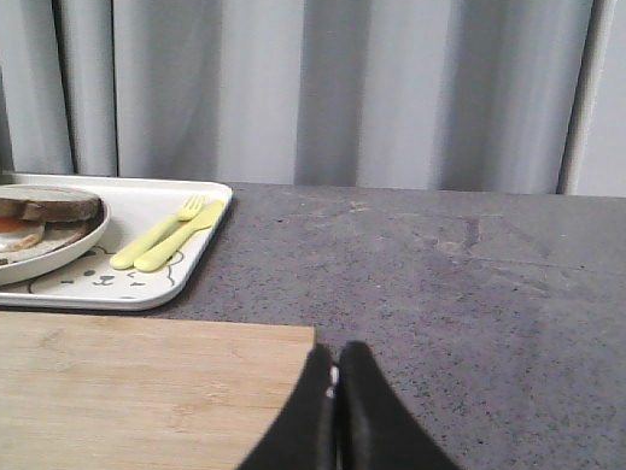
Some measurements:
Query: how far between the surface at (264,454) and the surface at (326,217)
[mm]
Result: Around 568 mm
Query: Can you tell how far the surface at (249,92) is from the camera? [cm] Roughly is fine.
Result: Around 74 cm
